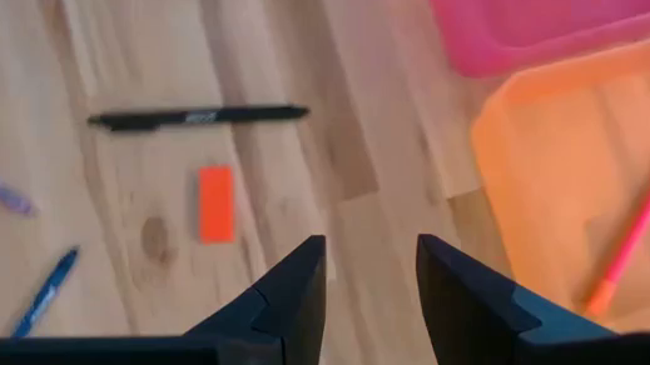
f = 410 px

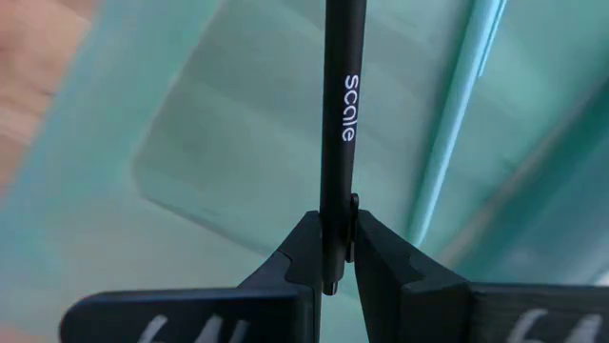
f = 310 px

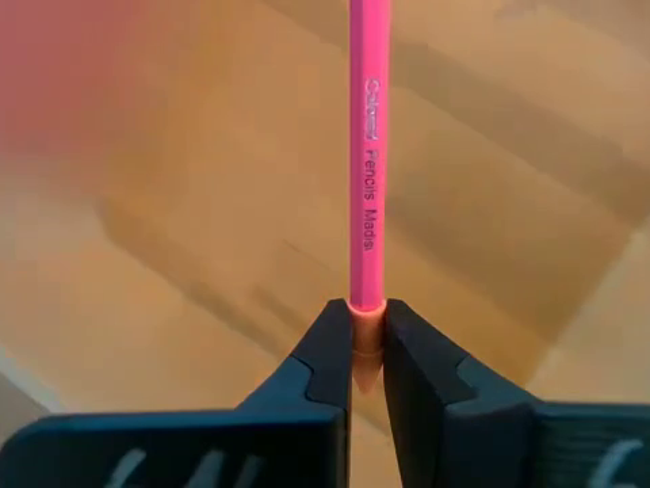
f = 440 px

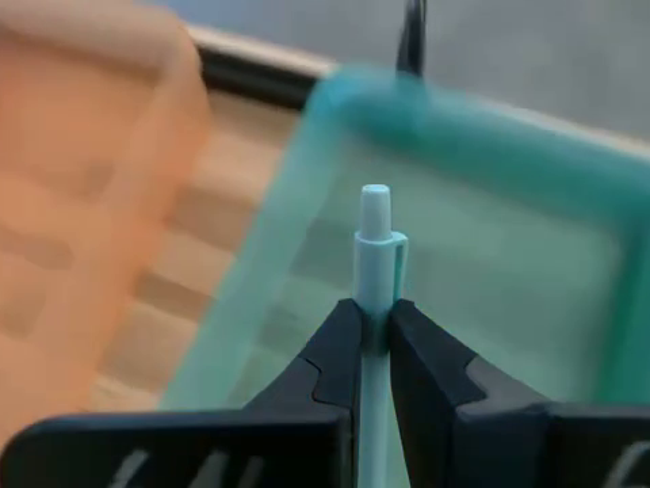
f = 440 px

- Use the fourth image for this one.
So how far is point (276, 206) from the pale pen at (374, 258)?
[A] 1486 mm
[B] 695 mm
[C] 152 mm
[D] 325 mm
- C
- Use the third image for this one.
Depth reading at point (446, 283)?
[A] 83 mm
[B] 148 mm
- B
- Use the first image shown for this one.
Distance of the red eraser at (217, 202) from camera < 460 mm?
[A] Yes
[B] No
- A
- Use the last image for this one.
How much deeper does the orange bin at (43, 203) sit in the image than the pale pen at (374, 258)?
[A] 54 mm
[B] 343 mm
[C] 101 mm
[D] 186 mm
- D
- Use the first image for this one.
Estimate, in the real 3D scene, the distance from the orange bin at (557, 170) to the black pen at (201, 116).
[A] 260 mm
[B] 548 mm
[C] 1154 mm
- A
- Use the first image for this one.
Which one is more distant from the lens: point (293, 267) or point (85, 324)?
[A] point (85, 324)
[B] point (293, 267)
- A
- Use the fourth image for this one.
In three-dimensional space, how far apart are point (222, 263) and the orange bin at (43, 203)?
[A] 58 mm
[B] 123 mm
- B
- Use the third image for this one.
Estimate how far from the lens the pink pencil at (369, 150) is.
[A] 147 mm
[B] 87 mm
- B
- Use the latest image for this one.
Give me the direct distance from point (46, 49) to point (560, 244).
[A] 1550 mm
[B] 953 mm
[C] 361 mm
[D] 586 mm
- C
